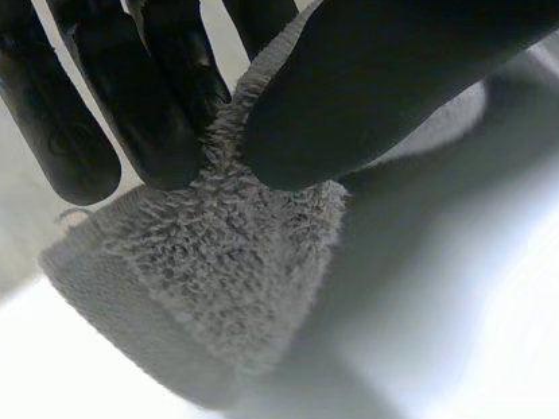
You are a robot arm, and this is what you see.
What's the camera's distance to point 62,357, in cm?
About 40.5 centimeters.

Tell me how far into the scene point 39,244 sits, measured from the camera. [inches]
About 24.0 inches.

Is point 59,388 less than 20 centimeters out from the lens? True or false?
False.

